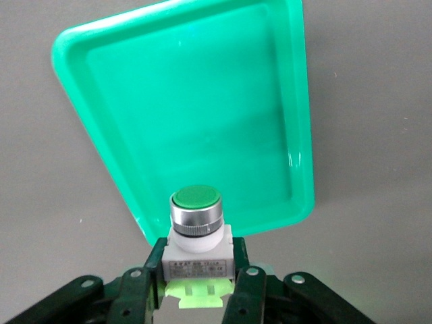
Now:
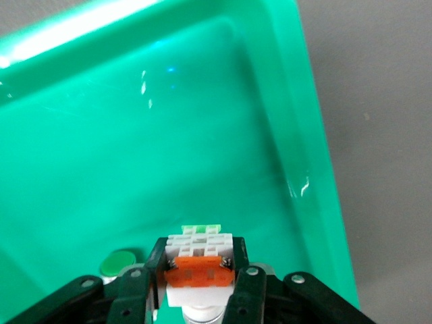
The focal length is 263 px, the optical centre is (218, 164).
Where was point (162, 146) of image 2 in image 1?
[217, 72]
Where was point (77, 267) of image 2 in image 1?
[152, 142]
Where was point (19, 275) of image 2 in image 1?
[120, 139]
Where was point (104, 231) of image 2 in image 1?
[173, 120]
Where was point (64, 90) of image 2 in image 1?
[172, 31]
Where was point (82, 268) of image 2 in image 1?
[154, 143]
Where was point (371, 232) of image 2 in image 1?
[330, 151]
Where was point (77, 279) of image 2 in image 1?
on the gripper
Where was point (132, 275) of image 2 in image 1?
on the gripper
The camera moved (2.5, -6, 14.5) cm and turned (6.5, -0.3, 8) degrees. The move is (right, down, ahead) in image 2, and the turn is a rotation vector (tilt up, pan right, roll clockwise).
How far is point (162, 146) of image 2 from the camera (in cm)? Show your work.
Same point in image 1: (217, 72)
Lens distortion: small
Corrected for the turn = (217, 72) rotated by (-6.5, 0.3, -8) degrees = (208, 105)
Shift in x = 208 - 162 = 46 px
Pixels from centre = 208 - 218 = -10 px
Depth = (focal length * move right - pixels from centre * move ahead) / shift = (263 * 2.5 - (-10) * 14.5) / 46 = (657.5 - (-145)) / 46 = 802.5 / 46 = 17.4 cm
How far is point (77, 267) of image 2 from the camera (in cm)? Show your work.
Same point in image 1: (152, 142)
Lens distortion: small
Corrected for the turn = (152, 142) rotated by (-6.5, 0.3, -8) degrees = (153, 181)
Shift in y = 181 - 267 = -86 px
Pixels from centre = 181 - 164 = 17 px
Depth = (focal length * move down - pixels from centre * move ahead) / shift = (263 * (-6) - 17 * 14.5) / (-86) = (-1578 - 246.5) / (-86) = -1824.5 / (-86) = 21.2 cm
